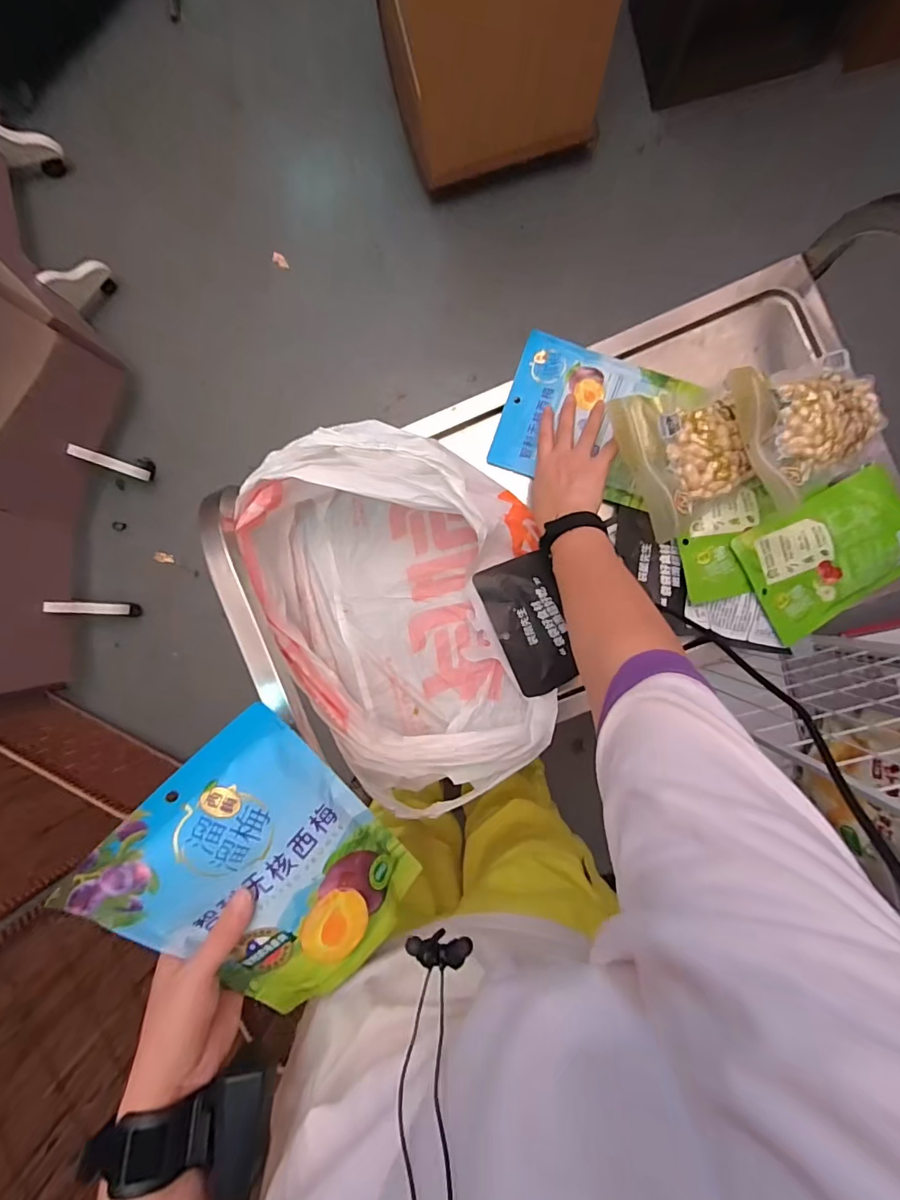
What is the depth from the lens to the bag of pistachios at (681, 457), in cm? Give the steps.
Edges: (631, 396), (675, 538)
True span parallel to the image plane ≈ 15.6 cm
Span in the image = √((675 - 631)² + (538 - 396)²) = 149 px
Focal length ≈ 490 px
Distance from the camera = focal length × true span / span in the image = 490 × 15.6 / 149 = 51.3 cm
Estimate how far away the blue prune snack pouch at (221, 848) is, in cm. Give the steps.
Edges: (62, 912), (268, 708)
True span parallel to the image plane ≈ 20.9 cm
Span in the image = √((268 - 62)² + (912 - 708)²) = 290 px
Distance from the camera = focal length × true span / span in the image = 490 × 20.9 / 290 = 35.3 cm
